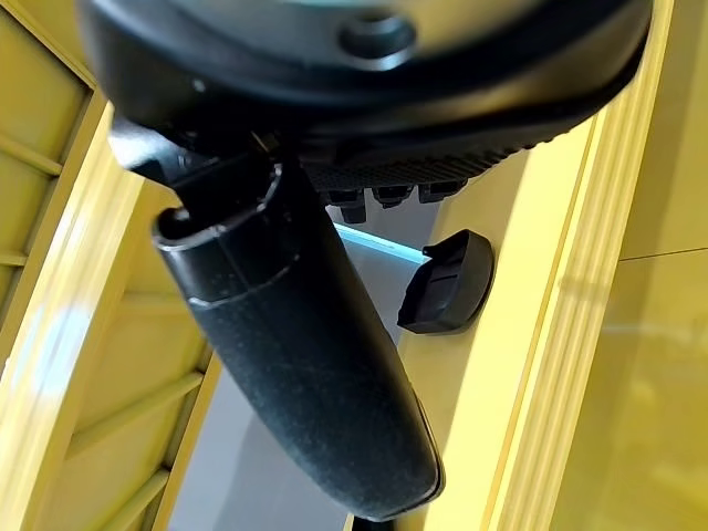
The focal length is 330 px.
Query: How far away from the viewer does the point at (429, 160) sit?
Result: Estimated at 2.8in.
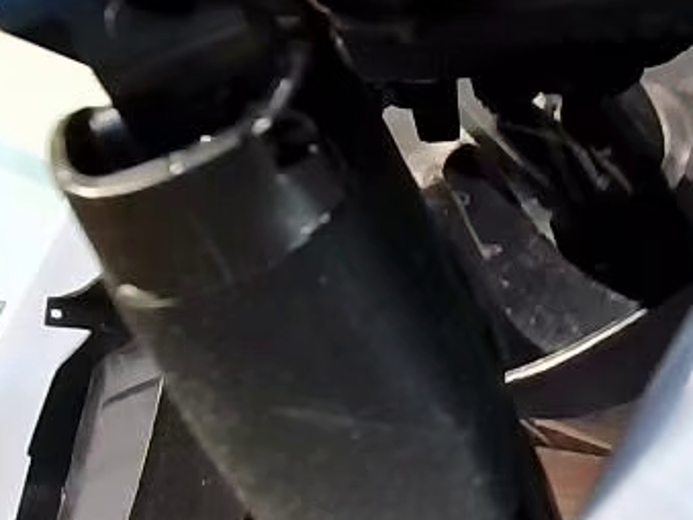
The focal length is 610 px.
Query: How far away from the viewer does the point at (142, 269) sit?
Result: Estimated at 2.7in.
